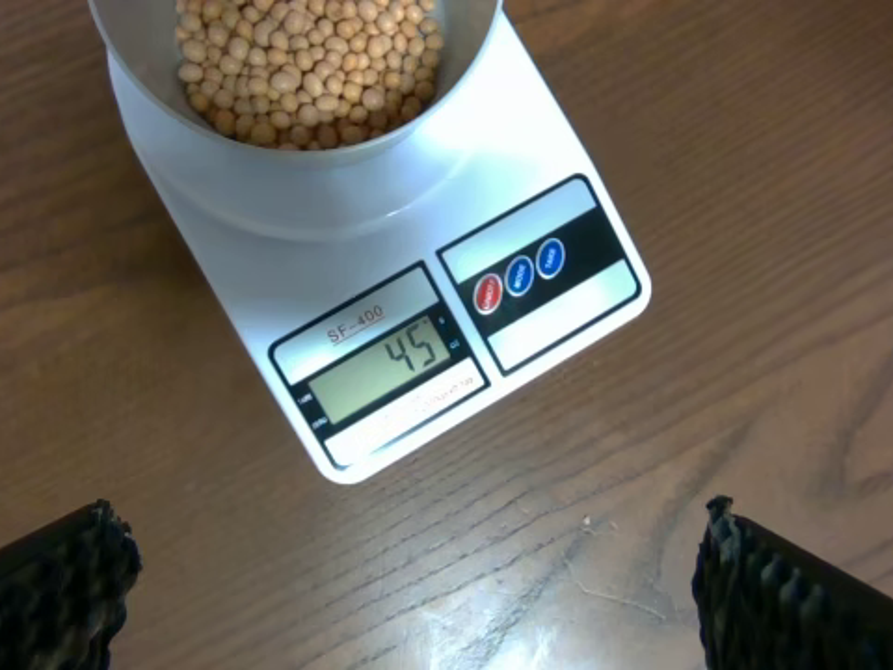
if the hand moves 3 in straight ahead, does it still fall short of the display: yes
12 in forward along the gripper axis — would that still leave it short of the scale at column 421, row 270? no
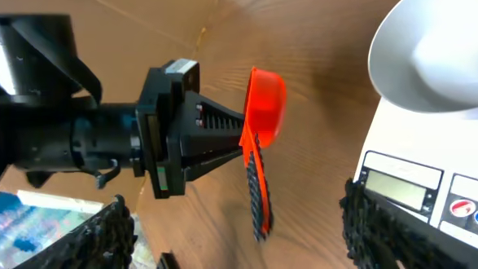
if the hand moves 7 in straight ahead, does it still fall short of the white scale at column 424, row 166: no
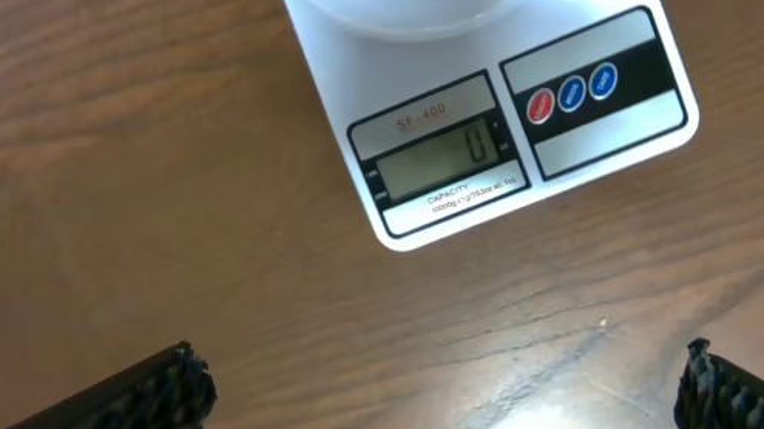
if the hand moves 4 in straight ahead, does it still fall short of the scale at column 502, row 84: yes
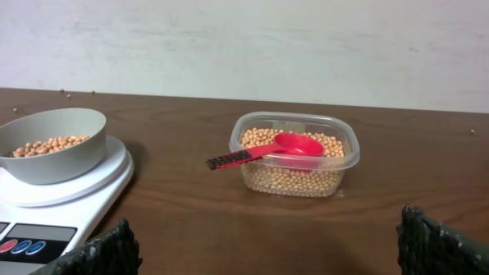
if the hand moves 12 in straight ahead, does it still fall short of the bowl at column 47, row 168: no
